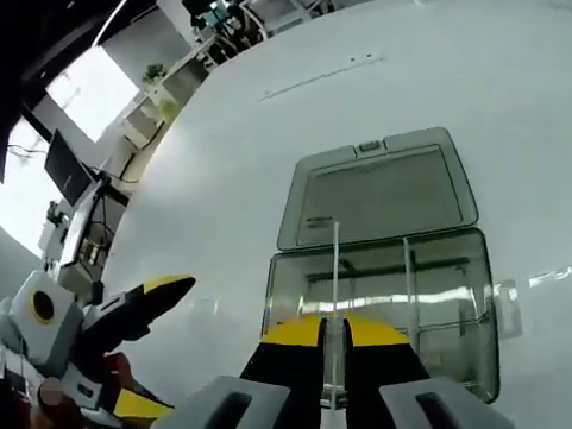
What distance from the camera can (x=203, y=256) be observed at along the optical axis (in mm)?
334

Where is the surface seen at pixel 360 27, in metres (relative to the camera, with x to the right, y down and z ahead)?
(0.180, -0.501, 0.510)

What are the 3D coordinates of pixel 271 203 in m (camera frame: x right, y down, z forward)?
(-0.018, -0.013, 0.313)

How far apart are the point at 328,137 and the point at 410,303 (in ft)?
0.779

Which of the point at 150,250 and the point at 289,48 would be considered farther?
the point at 289,48

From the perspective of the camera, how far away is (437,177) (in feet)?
0.601

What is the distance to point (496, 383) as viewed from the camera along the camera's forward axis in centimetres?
7.7

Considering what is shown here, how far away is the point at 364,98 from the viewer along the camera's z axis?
33.1cm

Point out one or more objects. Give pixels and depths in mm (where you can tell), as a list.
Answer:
- thin strip (318, 77): 440 mm
- clear divider (335, 267)
- white table (222, 155): 456 mm
- clear plastic box (448, 303)

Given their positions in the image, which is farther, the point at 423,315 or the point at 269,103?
the point at 269,103

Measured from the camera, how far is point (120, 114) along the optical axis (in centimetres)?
378.0

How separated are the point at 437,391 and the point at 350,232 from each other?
160mm

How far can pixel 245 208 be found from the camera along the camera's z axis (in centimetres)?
33.6

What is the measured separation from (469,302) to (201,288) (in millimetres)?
296

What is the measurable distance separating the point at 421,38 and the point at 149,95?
410.2 centimetres

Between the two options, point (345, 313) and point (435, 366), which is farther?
point (345, 313)

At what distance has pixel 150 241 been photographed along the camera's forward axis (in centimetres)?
45.1

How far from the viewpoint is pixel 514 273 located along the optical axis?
0.130 meters
